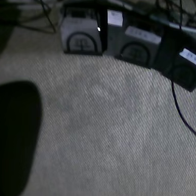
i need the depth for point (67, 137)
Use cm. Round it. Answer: 87
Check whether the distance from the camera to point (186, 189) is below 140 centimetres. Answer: Yes.
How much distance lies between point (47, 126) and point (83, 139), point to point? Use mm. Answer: 108
